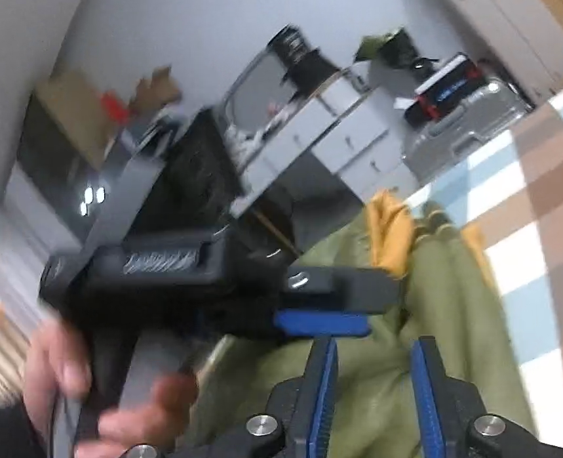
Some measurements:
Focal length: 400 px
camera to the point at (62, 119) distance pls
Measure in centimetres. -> 242
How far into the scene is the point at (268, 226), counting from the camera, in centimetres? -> 220
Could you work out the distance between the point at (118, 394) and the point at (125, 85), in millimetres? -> 2787
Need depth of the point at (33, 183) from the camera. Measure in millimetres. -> 2832
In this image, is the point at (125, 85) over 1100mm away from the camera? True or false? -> true
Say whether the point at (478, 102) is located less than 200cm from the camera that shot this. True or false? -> true
